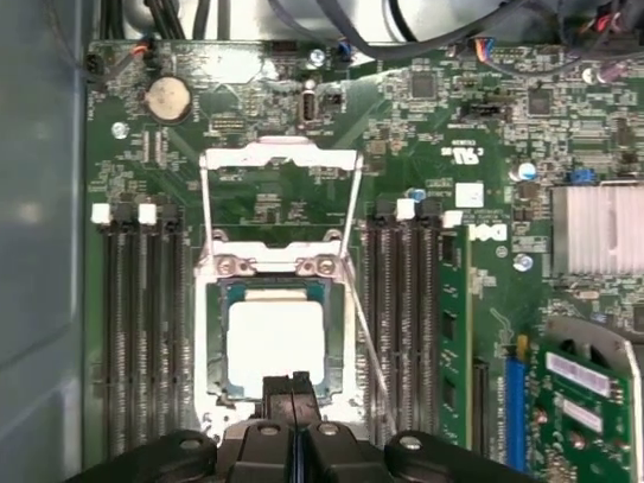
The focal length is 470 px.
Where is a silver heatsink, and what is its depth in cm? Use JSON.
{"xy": [598, 218], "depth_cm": 21.9}
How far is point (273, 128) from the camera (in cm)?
22.7
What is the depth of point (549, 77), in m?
0.23
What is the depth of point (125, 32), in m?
0.24
